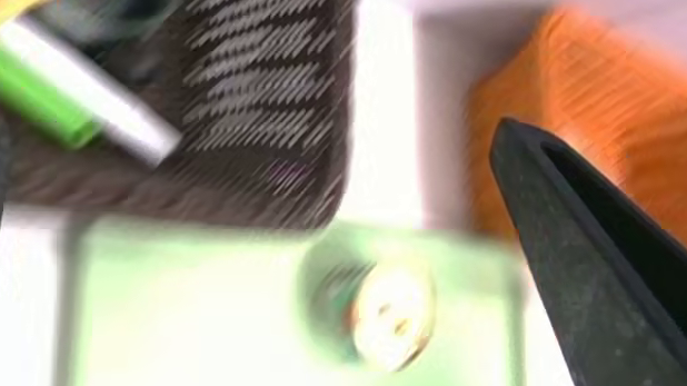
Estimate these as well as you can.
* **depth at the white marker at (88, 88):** 333 millimeters
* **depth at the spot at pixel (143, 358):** 361 millimeters
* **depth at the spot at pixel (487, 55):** 614 millimeters
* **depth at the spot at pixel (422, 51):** 568 millimeters
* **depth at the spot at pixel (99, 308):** 346 millimeters
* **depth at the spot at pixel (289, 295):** 437 millimeters
